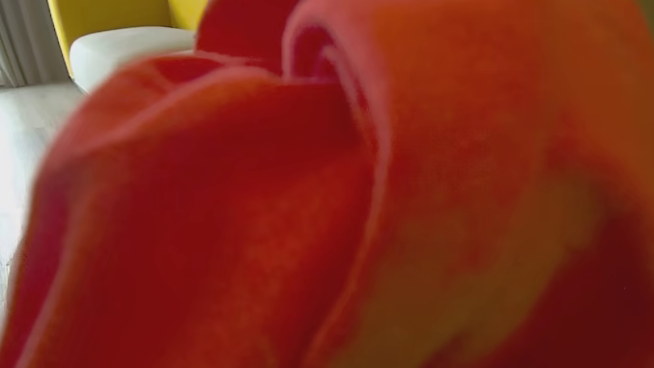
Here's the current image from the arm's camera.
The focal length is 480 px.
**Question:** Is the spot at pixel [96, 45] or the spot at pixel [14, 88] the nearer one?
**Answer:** spot at pixel [96, 45]

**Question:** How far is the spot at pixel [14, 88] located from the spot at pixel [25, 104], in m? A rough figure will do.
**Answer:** 0.5

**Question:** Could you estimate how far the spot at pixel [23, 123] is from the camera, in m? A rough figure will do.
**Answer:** 2.2

